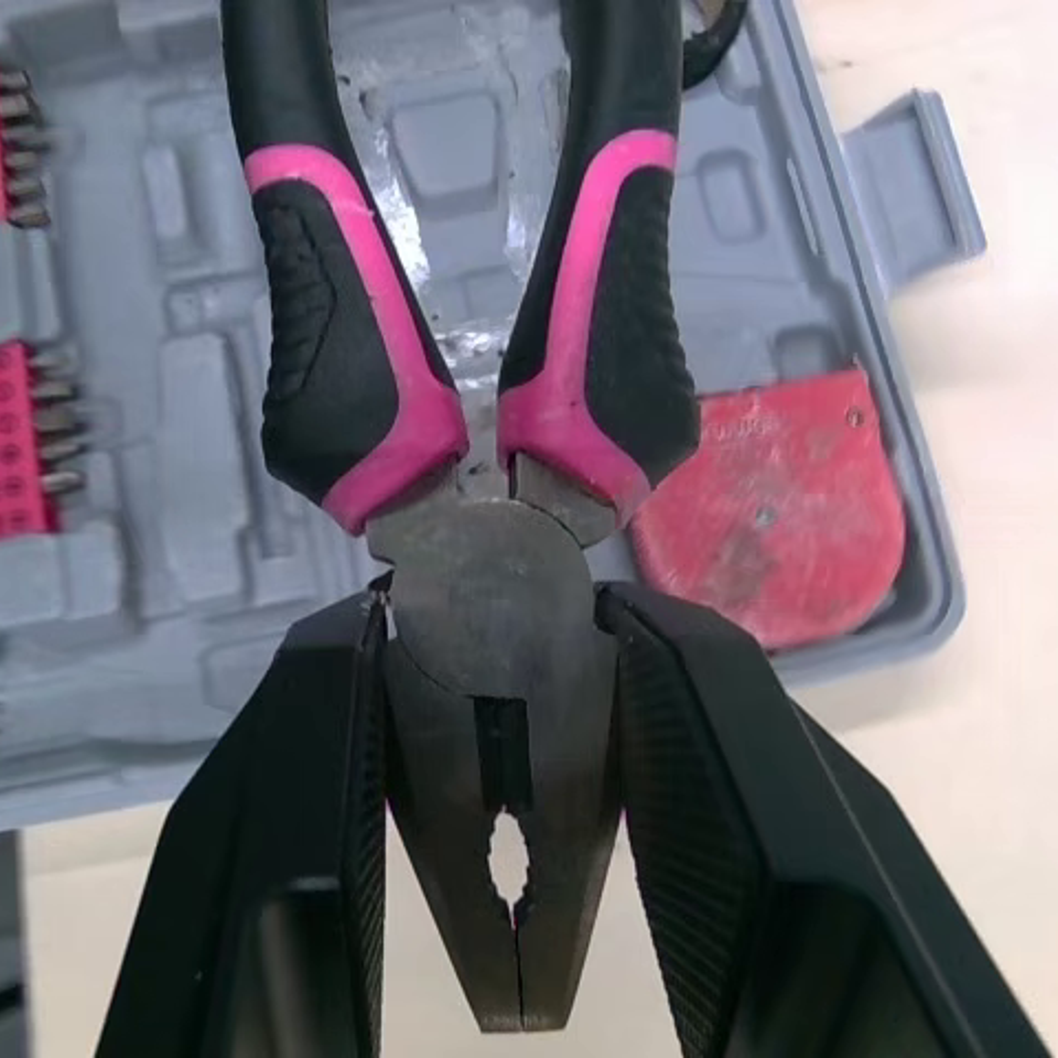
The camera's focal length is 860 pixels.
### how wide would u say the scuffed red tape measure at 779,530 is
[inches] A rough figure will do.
Approximately 2 in.

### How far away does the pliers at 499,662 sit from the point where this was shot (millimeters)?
About 86 mm.

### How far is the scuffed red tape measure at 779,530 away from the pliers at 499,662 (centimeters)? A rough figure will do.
About 12 cm.

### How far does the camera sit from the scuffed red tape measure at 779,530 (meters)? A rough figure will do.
Roughly 0.18 m from the viewpoint.

